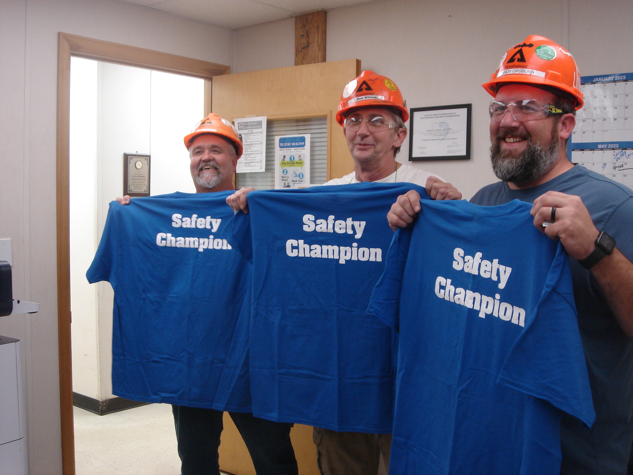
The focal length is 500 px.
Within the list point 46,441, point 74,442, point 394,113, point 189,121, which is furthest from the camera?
point 189,121

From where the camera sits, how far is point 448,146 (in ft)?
8.43

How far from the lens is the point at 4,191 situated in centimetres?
249

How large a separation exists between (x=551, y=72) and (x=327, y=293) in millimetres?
886

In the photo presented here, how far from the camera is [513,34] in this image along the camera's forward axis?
2371mm

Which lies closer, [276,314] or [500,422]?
[500,422]

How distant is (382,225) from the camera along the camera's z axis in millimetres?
1526

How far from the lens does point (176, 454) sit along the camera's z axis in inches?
126

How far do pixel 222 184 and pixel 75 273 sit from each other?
2229mm

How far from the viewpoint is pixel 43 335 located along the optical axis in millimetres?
2625

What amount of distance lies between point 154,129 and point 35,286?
1.88 m

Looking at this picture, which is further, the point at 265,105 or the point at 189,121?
the point at 189,121

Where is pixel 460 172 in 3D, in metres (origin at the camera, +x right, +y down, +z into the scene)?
(0.73, -0.33, 2.55)

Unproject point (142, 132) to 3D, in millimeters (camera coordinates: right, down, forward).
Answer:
(-1381, -830, 3990)

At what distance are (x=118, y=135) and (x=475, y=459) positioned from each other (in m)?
3.51

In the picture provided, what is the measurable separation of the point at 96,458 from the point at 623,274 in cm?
317

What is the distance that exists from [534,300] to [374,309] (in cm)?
47

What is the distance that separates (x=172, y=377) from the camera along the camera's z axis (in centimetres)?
184

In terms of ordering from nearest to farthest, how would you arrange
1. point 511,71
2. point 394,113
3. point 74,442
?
point 511,71
point 394,113
point 74,442

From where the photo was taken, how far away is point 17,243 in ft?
8.33

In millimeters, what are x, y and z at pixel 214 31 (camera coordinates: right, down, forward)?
(-666, -1350, 3301)

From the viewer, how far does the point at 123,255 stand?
1.96 metres

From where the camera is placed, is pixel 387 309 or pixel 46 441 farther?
pixel 46 441
